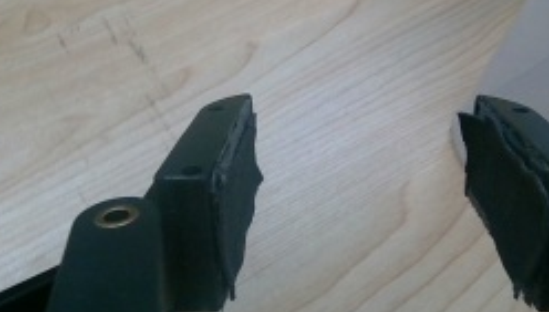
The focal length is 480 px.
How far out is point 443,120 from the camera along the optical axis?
0.213m

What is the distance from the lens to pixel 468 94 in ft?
0.724

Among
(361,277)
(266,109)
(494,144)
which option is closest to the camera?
(494,144)

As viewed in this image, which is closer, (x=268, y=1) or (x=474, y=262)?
(x=474, y=262)

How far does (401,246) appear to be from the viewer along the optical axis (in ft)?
0.605

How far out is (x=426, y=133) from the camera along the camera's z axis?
209 millimetres

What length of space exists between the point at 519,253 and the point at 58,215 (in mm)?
160

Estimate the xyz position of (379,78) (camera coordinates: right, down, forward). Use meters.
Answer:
(0.050, -0.037, 0.222)

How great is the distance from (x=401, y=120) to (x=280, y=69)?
6.0 centimetres

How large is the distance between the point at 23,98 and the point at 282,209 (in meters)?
0.117

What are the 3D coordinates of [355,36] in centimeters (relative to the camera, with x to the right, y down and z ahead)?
(4.0, -5.9, 23.4)

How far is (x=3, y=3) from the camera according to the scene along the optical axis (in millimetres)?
233

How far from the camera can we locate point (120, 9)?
23.4 centimetres

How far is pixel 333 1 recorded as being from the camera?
24.4 cm

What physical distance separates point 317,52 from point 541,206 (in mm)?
164

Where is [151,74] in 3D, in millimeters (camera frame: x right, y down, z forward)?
(-53, -36, 218)

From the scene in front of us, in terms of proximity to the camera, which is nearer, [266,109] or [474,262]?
[474,262]

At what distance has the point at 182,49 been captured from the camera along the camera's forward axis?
0.225m

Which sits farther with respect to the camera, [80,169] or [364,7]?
[364,7]

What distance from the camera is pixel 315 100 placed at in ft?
0.705

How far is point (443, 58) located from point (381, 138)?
0.195ft

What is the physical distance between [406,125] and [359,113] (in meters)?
0.022

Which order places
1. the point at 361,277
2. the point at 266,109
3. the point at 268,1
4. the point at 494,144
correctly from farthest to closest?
the point at 268,1 → the point at 266,109 → the point at 361,277 → the point at 494,144
